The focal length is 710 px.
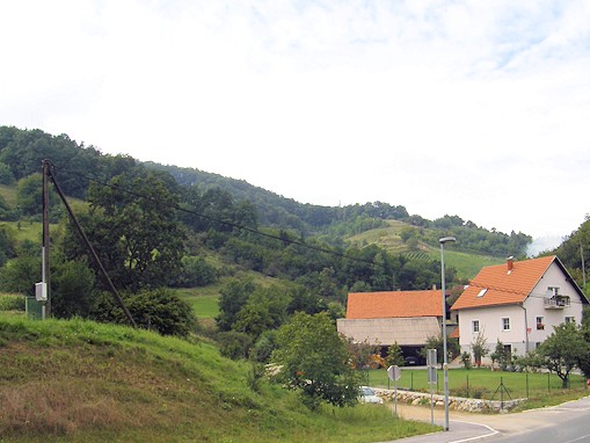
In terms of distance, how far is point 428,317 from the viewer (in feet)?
253

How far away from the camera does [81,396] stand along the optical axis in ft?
69.0

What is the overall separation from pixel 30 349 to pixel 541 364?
3282 centimetres

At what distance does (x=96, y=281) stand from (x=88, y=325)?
28886 mm

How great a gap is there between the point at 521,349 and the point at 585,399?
76.2 feet

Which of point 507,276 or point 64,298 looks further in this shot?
point 507,276

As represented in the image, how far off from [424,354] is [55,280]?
36.9 metres

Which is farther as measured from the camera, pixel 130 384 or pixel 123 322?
pixel 123 322

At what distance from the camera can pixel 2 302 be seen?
34663 mm

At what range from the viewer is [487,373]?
55188mm

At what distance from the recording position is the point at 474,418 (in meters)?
35.3

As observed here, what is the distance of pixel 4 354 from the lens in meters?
22.2

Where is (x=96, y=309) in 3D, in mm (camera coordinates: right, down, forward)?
(-11032, 4873, 39747)

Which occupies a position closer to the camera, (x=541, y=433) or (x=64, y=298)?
(x=541, y=433)

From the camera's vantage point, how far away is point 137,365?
985 inches

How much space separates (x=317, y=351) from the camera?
29.1 meters

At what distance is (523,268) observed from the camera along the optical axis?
6841cm

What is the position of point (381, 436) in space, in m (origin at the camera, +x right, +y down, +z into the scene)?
(3.17, 7.84, 25.91)

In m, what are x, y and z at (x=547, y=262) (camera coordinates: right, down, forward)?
(23.58, 3.84, 66.14)

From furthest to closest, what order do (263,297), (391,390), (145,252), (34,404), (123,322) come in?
(263,297), (145,252), (391,390), (123,322), (34,404)

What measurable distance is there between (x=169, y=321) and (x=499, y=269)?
144ft

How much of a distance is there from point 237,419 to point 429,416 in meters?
15.3

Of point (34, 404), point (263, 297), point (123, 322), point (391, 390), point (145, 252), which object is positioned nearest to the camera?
point (34, 404)
